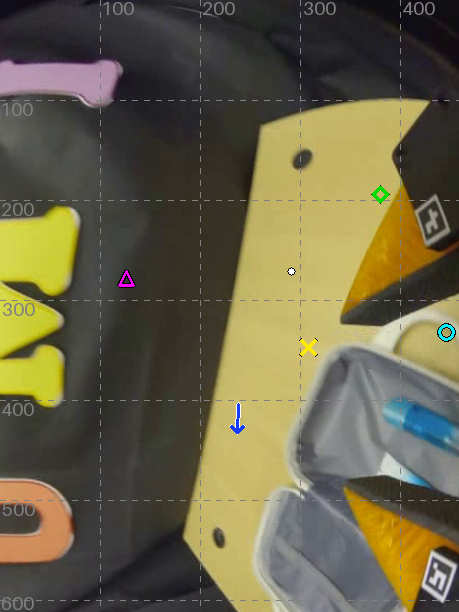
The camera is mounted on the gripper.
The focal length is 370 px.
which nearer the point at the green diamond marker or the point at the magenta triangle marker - the point at the green diamond marker
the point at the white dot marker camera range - 612 millimetres
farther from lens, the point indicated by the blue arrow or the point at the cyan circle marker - the point indicated by the blue arrow
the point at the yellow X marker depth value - 549 millimetres
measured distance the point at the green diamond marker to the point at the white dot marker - 220 millimetres
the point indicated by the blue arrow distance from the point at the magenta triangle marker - 367 millimetres
